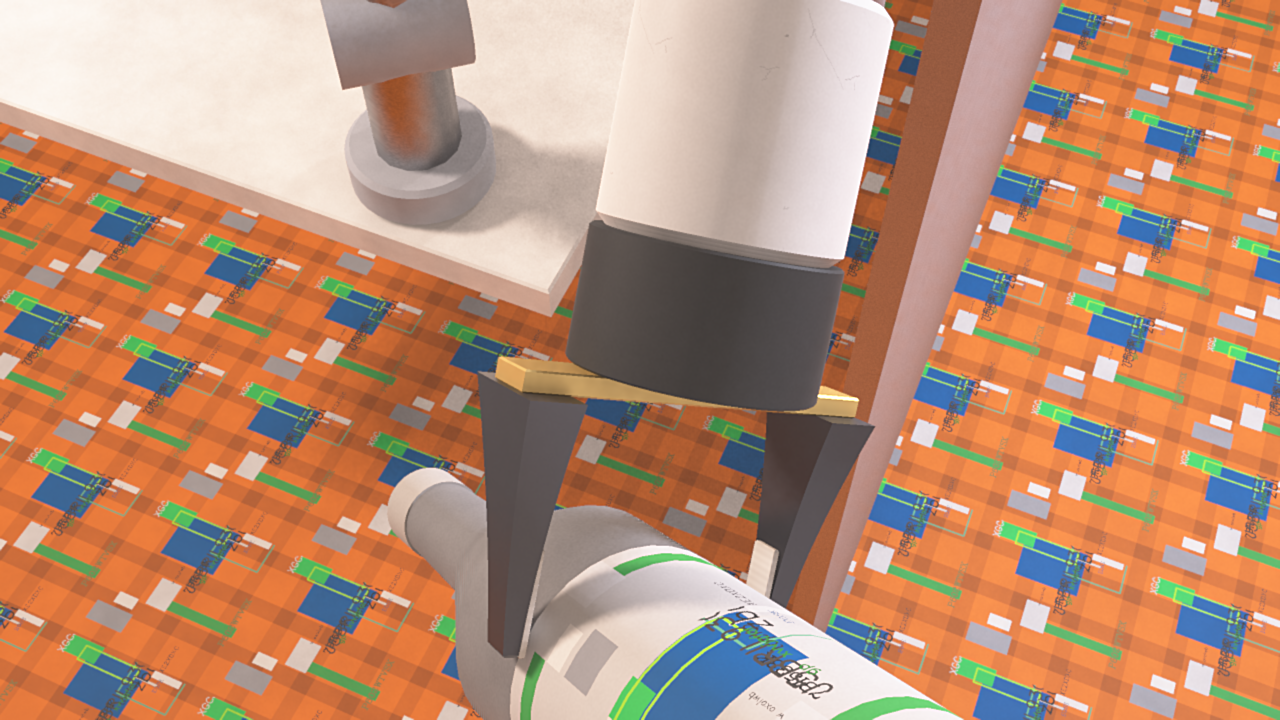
**Question:** From the camera's point of view, which is nearer: pixel (438, 159) or pixel (695, 338)?
**Answer:** Pixel (695, 338)

**Question:** So how far away from us is pixel (512, 270) in this picture, in inches?
**Answer:** 36.2 inches

**Question:** What is the depth value of pixel (490, 158), in inches?
**Answer:** 37.0 inches

**Question:** Which of these two is further from the camera: pixel (949, 698), pixel (625, 579)?
**Answer:** Pixel (949, 698)

**Question:** At what distance from the camera does pixel (387, 265) appear, in inches?
**Answer:** 70.8 inches

